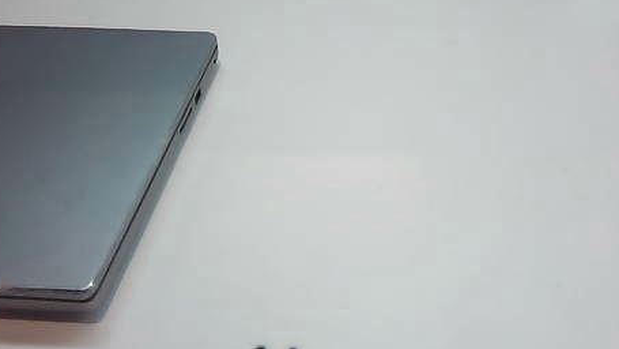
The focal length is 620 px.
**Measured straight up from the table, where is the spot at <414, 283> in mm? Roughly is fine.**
approximately 0 mm

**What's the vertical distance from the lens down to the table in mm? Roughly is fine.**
approximately 214 mm

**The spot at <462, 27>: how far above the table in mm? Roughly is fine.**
approximately 0 mm

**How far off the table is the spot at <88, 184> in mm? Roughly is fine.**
approximately 20 mm

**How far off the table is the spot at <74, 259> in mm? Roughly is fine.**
approximately 20 mm

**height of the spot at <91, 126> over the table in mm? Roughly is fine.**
approximately 20 mm

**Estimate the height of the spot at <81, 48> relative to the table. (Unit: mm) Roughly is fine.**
approximately 21 mm

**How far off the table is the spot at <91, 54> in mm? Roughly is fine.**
approximately 21 mm

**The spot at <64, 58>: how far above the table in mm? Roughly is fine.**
approximately 20 mm

